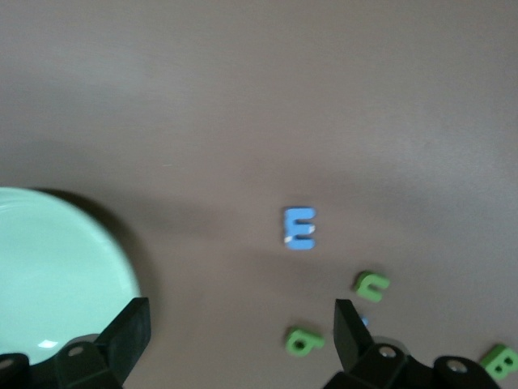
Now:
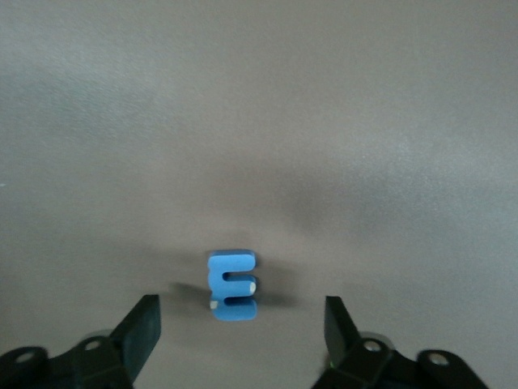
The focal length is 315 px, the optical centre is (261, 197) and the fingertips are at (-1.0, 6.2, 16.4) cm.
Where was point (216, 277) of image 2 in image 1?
[290, 222]
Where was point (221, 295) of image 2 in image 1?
[292, 233]
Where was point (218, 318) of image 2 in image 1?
[290, 248]
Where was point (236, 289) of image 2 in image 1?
[302, 229]
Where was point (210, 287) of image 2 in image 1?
[286, 228]
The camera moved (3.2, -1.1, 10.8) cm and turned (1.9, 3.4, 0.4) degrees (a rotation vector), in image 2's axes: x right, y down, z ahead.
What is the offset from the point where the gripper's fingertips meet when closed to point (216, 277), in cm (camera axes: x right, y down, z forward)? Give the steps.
Same point in image 1: (290, 222)
Lens distortion: small
Corrected for the turn = (290, 222) rotated by (-1.9, -3.4, -0.4) degrees = (272, 232)
Shift in x = 272 - 216 = 56 px
Pixels from centre = 272 - 261 = 11 px
Depth = (focal length * move right - pixels from centre * move ahead) / shift = (315 * 3.2 - 11 * 10.8) / 56 = (1008 - 118.8) / 56 = 889.2 / 56 = 15.9 cm
Right of the camera = (x - centre x) * depth / focal length = (216 - 261) * 15.9 / 315 = -2.3 cm
Down from the camera = (y - centre y) * depth / focal length = (277 - 197) * 15.9 / 315 = 4.0 cm
Offset = (right, down, depth) - fingertips = (-2.3, 4.0, 15.9) - (-1.0, 6.2, 16.4) = (-1.3, -2.2, -0.5) cm
Between the fingers? no
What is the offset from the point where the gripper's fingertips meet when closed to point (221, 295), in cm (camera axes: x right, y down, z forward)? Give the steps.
Same point in image 1: (292, 233)
Lens distortion: small
Corrected for the turn = (292, 233) rotated by (-1.9, -3.4, -0.4) degrees = (274, 243)
Shift in x = 274 - 221 = 53 px
Pixels from centre = 274 - 261 = 13 px
Depth = (focal length * move right - pixels from centre * move ahead) / shift = (315 * 3.2 - 13 * 10.8) / 53 = (1008 - 140.4) / 53 = 867.6 / 53 = 16.4 cm
Right of the camera = (x - centre x) * depth / focal length = (221 - 261) * 16.4 / 315 = -2.1 cm
Down from the camera = (y - centre y) * depth / focal length = (295 - 197) * 16.4 / 315 = 5.1 cm
Offset = (right, down, depth) - fingertips = (-2.1, 5.1, 16.4) - (-1.0, 6.2, 16.4) = (-1.1, -1.1, 0.0) cm
Between the fingers? maybe
